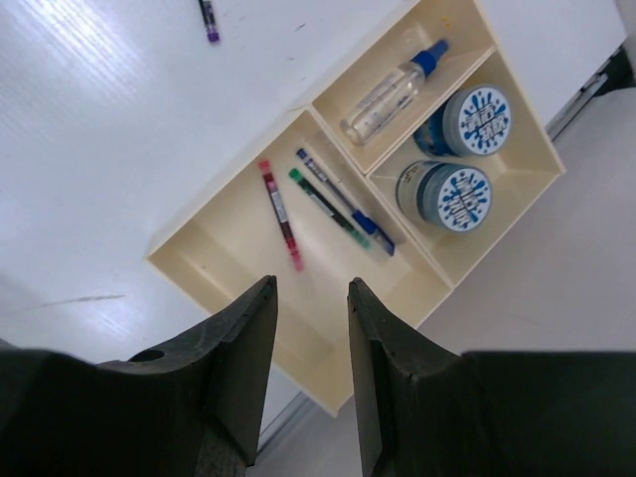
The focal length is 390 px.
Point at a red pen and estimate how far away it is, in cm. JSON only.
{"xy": [274, 196], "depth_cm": 36.1}
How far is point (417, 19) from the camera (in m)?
0.377
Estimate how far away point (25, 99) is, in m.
0.291
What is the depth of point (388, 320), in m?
0.100
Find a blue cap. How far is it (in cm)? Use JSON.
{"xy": [427, 59], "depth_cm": 36.4}
